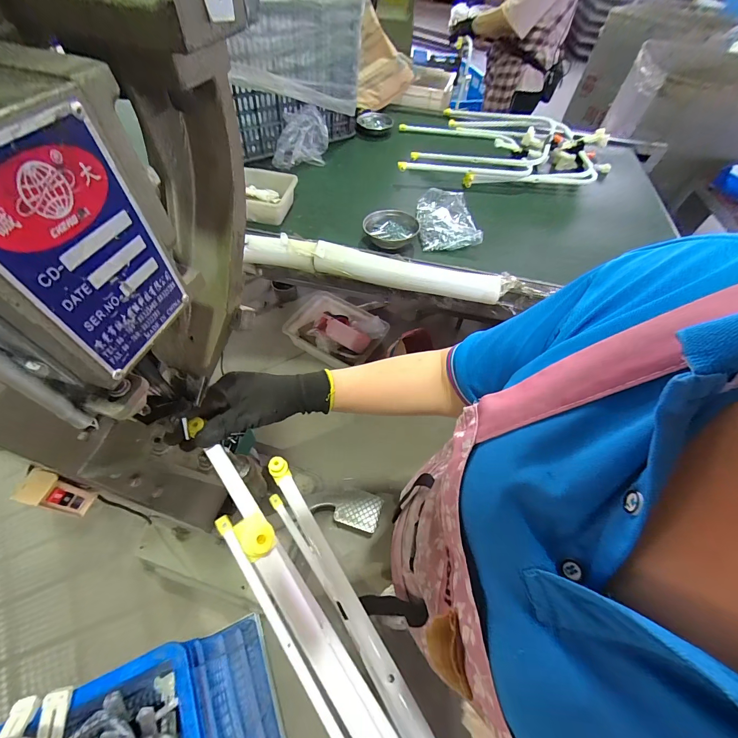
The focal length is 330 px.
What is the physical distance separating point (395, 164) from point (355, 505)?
4.947ft

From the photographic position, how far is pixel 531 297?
2.799ft

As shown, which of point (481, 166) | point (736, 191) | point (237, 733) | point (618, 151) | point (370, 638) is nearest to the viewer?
point (370, 638)

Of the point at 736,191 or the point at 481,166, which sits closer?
the point at 481,166

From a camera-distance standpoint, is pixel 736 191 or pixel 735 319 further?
pixel 736 191

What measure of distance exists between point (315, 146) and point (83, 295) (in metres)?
1.36

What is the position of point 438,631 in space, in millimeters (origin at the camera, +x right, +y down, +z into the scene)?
(51, 193, 240)

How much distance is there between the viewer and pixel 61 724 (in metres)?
0.49

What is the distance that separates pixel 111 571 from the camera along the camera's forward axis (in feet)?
3.80

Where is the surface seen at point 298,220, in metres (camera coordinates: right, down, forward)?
(-0.221, -0.467, 1.025)

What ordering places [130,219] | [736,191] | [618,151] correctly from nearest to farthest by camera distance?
[130,219], [618,151], [736,191]

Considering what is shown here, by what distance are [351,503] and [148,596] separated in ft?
2.47

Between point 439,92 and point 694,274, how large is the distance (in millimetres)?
2052

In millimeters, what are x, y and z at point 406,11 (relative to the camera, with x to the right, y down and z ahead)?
(226, -2161, 1971)

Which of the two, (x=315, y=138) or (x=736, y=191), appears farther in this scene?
(x=736, y=191)

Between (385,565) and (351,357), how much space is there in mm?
951

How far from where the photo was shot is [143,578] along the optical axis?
1.14 meters

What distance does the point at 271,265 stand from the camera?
912 mm

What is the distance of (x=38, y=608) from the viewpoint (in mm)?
1101

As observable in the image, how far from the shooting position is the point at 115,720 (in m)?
0.74

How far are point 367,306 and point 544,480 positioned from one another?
1880 millimetres

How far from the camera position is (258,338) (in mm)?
1858

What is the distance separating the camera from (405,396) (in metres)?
0.39
